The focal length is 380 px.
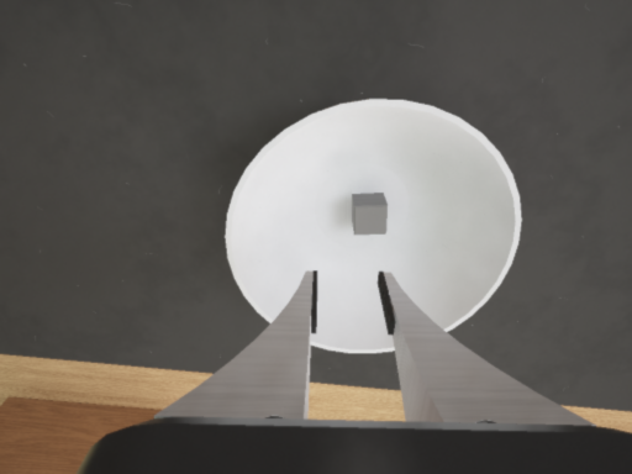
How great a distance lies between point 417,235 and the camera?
10.67 inches

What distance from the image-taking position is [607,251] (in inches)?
11.17

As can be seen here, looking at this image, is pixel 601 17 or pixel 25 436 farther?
pixel 25 436

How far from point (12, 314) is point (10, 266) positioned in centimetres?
5.3

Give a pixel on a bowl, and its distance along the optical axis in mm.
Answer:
(427,226), 265 mm

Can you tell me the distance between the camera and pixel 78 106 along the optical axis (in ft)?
0.770

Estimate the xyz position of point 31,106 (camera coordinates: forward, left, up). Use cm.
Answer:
(23.5, 17.8, 8.1)

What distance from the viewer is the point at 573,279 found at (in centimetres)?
29.7

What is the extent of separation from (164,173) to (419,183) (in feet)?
0.565

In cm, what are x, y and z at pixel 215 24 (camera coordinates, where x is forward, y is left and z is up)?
(21.2, 5.7, 12.0)

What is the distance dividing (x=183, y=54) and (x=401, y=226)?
0.178 m

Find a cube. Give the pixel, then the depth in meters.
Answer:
(369, 214), 0.242 meters

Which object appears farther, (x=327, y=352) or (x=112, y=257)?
(x=327, y=352)

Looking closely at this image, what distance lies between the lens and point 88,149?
249mm

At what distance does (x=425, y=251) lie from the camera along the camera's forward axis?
27.0 cm

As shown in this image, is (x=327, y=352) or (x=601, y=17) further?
(x=327, y=352)

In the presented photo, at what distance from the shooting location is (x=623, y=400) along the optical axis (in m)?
0.369

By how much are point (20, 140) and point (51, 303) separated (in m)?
0.140

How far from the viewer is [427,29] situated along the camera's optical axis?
0.694ft
